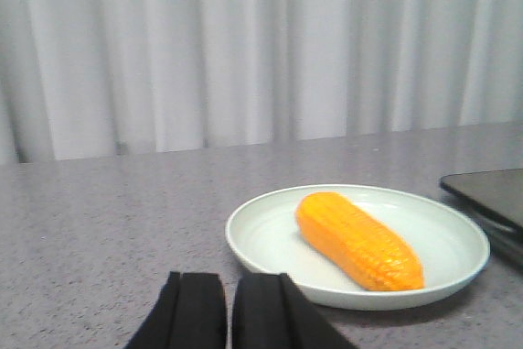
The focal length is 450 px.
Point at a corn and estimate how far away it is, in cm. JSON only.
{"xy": [371, 254], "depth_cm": 30.9}
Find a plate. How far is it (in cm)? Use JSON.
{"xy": [453, 249], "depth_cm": 35.6}
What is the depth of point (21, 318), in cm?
30.7
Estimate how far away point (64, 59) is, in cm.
63.5
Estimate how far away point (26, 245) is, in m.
0.411
